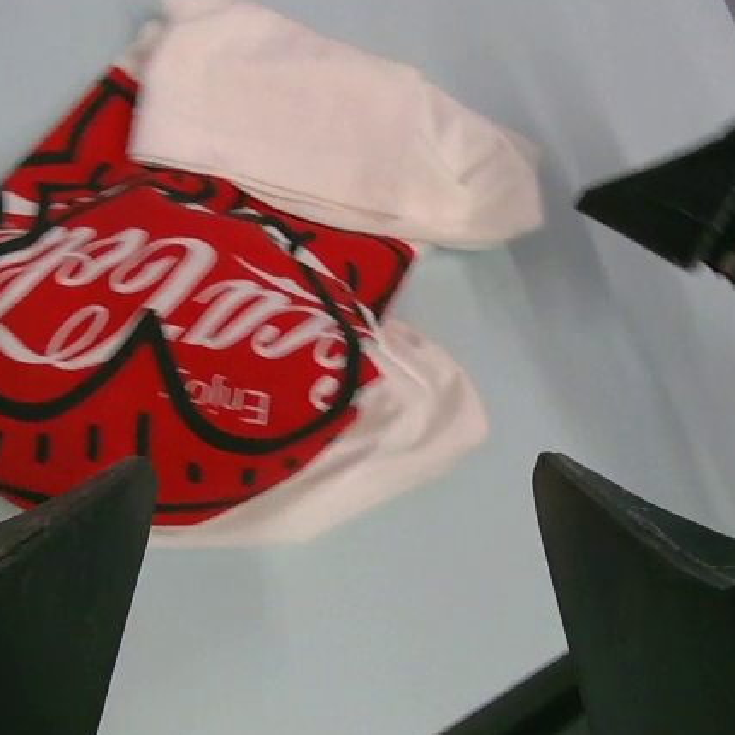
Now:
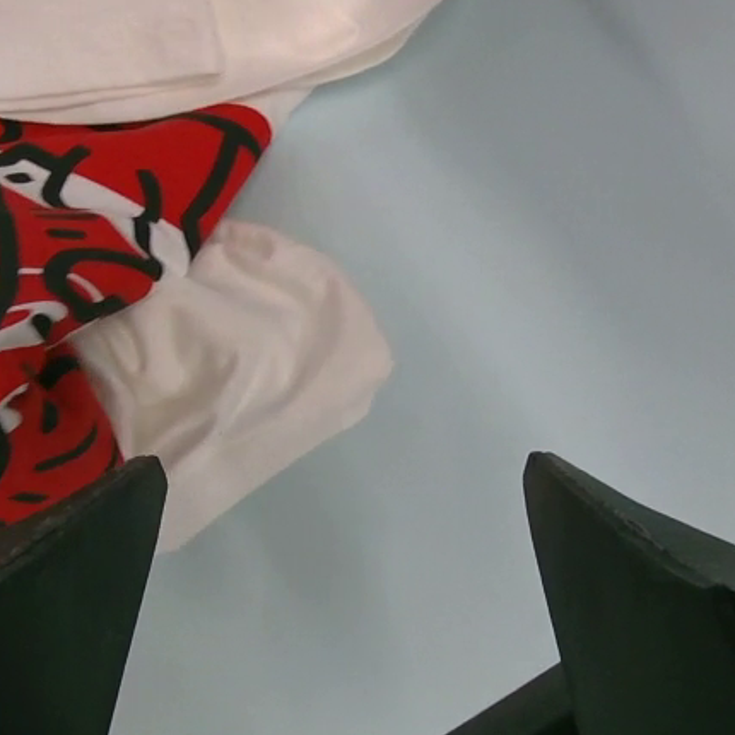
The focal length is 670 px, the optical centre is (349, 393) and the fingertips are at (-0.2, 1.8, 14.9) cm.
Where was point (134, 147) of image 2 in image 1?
[341, 244]
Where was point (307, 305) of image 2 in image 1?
[433, 386]
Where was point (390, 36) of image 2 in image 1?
[489, 235]
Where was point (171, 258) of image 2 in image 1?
[373, 328]
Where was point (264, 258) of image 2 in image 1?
[413, 346]
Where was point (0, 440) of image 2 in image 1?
[339, 412]
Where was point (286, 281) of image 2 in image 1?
[424, 365]
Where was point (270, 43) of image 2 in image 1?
[422, 211]
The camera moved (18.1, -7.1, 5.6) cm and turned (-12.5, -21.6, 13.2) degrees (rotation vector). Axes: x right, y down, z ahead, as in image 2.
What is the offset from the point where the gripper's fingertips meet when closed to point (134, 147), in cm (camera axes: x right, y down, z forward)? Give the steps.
In image 1: (341, 244)
Lens distortion: small
With the camera's turn undone = (341, 244) rotated by (12.5, 21.6, -13.2) degrees = (555, 40)
Shift in x = 555 − 134 = 421 px
Pixels from centre = 555 − 349 = 206 px
Depth = (focal length × move right − pixels from centre × move ahead) ÷ shift = (670 × 18.1 − 206 × 5.6) ÷ 421 = (12127 − 1153.6) ÷ 421 = 10973.4 ÷ 421 = 26.1 cm
Right of the camera = (x − centre x) × depth ÷ focal length = (134 − 349) × 26.1 ÷ 670 = -8.4 cm
Down from the camera = (y − centre y) × depth ÷ focal length = (147 − 393) × 26.1 ÷ 670 = -9.6 cm
Offset = (right, down, depth) − fingertips = (-8.4, -9.6, 26.1) − (-0.2, 1.8, 14.9) = (-8.2, -11.4, 11.2) cm
Would closing now pinch that exact spot? no
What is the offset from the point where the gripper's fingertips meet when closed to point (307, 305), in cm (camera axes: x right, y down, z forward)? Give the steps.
In image 1: (433, 386)
Lens distortion: small
With the camera's turn undone = (433, 386) rotated by (12.5, 21.6, -13.2) degrees = (699, 170)
Shift in x = 699 − 307 = 392 px
Pixels from centre = 699 − 349 = 350 px
Depth = (focal length × move right − pixels from centre × move ahead) ÷ shift = (670 × 18.1 − 350 × 5.6) ÷ 392 = (12127 − 1960) ÷ 392 = 10167 ÷ 392 = 25.9 cm
Right of the camera = (x − centre x) × depth ÷ focal length = (307 − 349) × 25.9 ÷ 670 = -1.6 cm
Down from the camera = (y − centre y) × depth ÷ focal length = (305 − 393) × 25.9 ÷ 670 = -3.4 cm
Offset = (right, down, depth) − fingertips = (-1.6, -3.4, 25.9) − (-0.2, 1.8, 14.9) = (-1.4, -5.2, 11.0) cm
Would closing now pinch that exact spot? no
